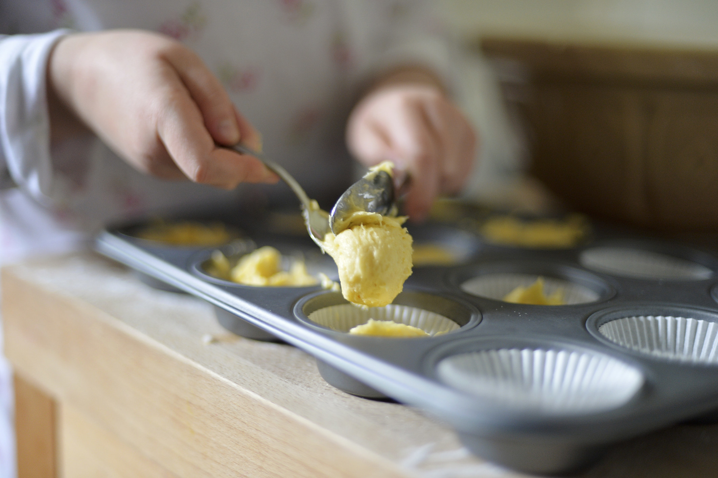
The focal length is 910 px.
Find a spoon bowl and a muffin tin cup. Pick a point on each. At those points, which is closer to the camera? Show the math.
Spoon bowl: at (363, 199), depth ≈ 35.5 cm
Muffin tin cup: at (539, 377), depth ≈ 30.0 cm
Depths: 30.0 < 35.5
Answer: muffin tin cup
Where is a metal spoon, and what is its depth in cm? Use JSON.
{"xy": [307, 204], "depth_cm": 36.2}
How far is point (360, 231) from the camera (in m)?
0.341
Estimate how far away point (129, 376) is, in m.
0.354
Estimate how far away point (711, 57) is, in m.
0.425
